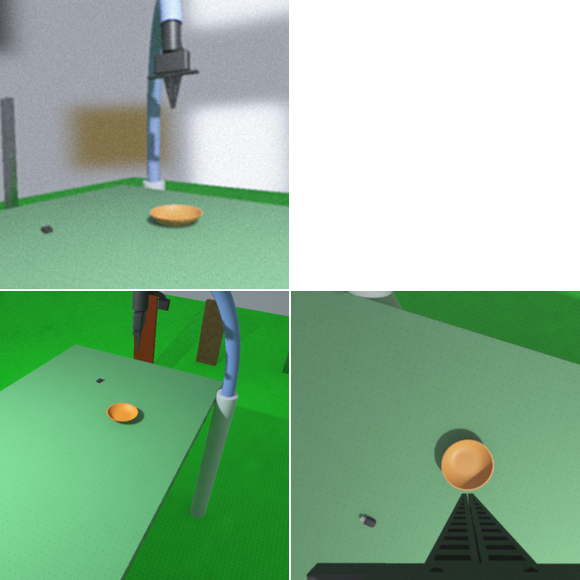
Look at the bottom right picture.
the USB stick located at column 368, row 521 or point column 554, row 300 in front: the USB stick located at column 368, row 521
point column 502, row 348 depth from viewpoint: 37.1 centimetres
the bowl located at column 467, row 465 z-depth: 41.0 centimetres
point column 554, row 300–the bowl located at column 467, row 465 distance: 131.5 centimetres
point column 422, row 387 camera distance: 40.4 centimetres
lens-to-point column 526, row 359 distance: 36.8 centimetres
